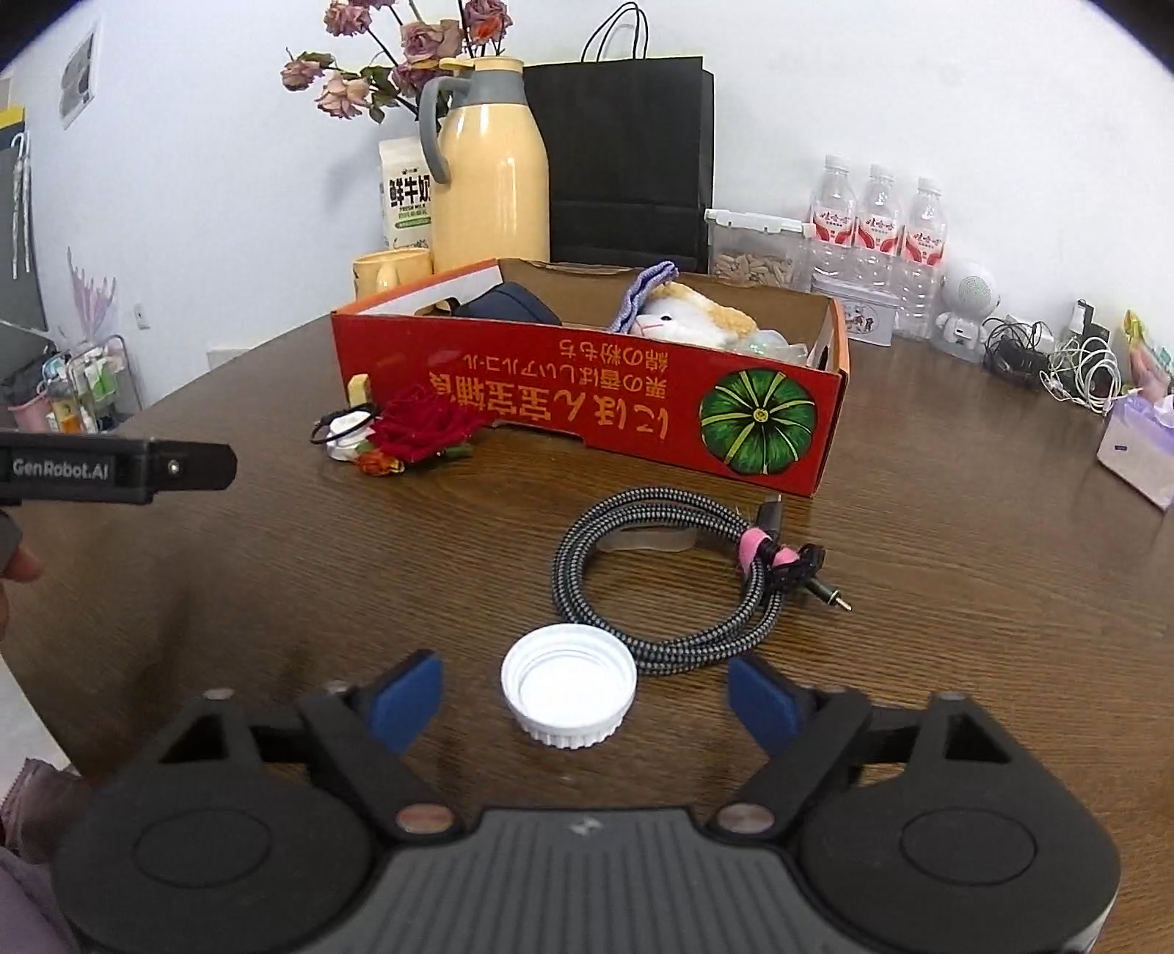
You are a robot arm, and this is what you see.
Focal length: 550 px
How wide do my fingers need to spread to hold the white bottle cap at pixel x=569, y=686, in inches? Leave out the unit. 1.6
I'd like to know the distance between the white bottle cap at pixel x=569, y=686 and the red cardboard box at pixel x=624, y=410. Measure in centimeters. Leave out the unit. 17.0
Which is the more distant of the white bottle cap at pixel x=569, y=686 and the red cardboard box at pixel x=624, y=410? red cardboard box
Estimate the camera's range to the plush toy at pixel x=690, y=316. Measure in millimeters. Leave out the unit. 322
